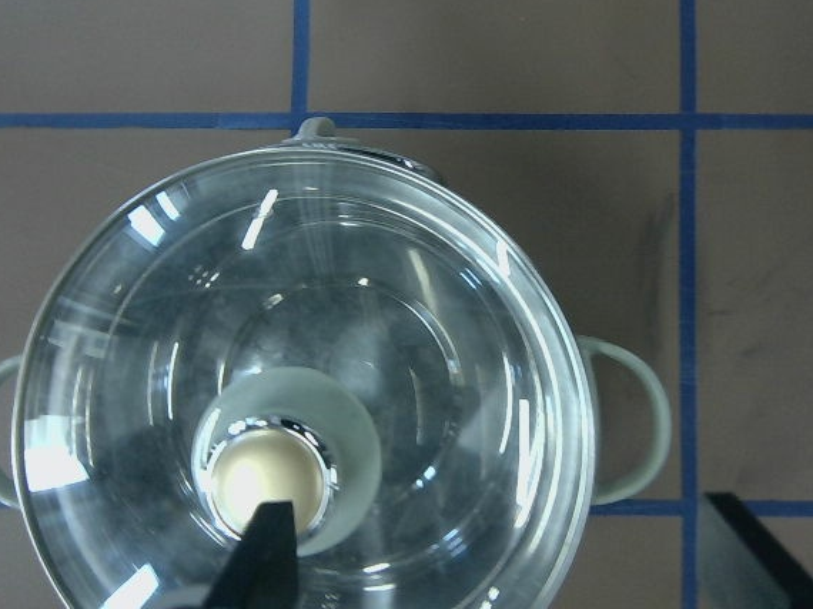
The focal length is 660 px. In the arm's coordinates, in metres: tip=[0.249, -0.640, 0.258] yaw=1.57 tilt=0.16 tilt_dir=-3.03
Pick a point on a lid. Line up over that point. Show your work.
Lid: pixel (298, 323)
Going straight down, the gripper lands at: (476, 416)
Error right in the image: about -0.083 m
Error up in the image: about 0.044 m
Image right, in the arm's axes = (cos(yaw), sin(yaw)) = (cos(1.57), sin(1.57)) = (0.001, 1.000)
Image up, in the arm's axes = (-sin(yaw), cos(yaw)) = (-1.000, 0.001)
Move = error right * image right + error up * image up = -0.083 * (0.001, 1.000) + 0.044 * (-1.000, 0.001) = (-0.044, -0.083) m
Goal = tip + move = (0.249, -0.640) + (-0.044, -0.083) = (0.205, -0.723) m
Distance to move = sqrt((-0.044)^2 + (-0.083)^2) = 0.094 m
Lined up to begin with (within 0.02 m)? 0.094 >= 0.02, so no
